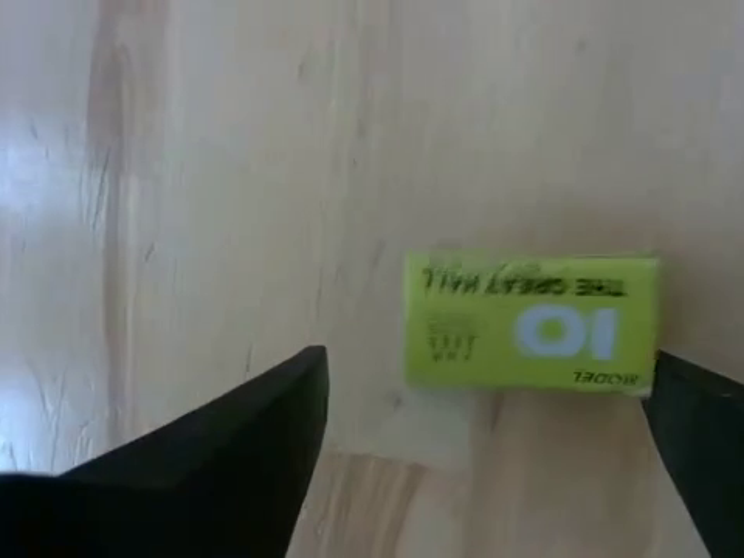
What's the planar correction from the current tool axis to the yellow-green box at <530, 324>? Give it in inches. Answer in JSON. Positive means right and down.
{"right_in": 0.3, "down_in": -0.4}

